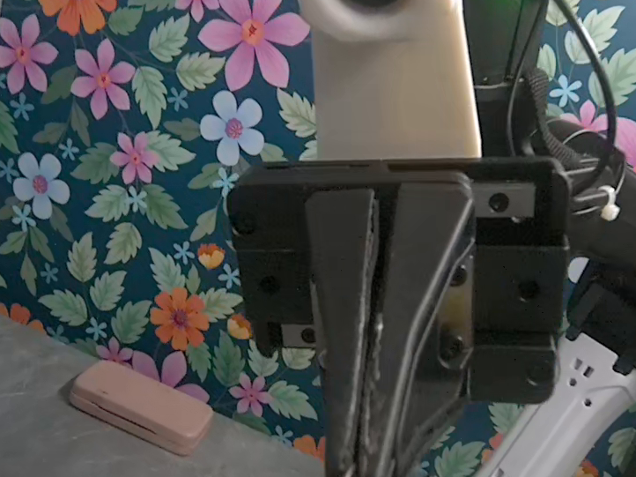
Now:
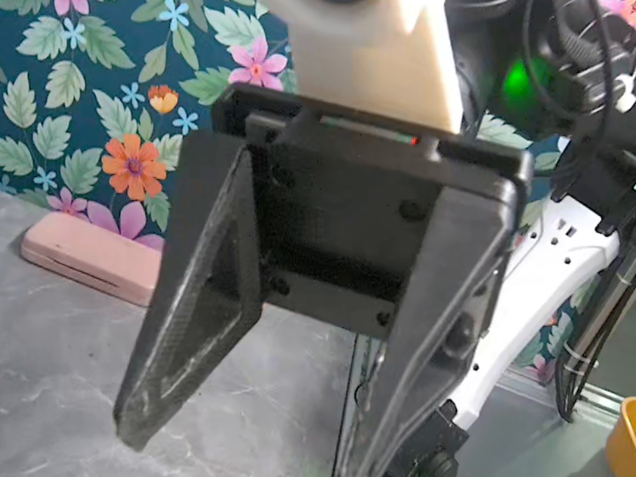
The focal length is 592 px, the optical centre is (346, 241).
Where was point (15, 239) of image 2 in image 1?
[65, 385]
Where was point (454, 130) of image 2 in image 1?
moved
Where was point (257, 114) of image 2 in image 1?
moved
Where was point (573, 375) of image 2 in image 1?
out of view
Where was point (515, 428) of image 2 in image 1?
out of view
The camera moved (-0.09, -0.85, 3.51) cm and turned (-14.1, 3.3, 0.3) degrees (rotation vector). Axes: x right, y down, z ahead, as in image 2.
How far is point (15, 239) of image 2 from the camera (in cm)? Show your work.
Match in image 1: (65, 385)
Lens distortion: small, but non-square pixels can throw off triangulation
Depth ≈ 69.5 cm
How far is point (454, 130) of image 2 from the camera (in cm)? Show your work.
Match in image 1: it moved, so can't triangulate
Depth ≈ 18.7 cm
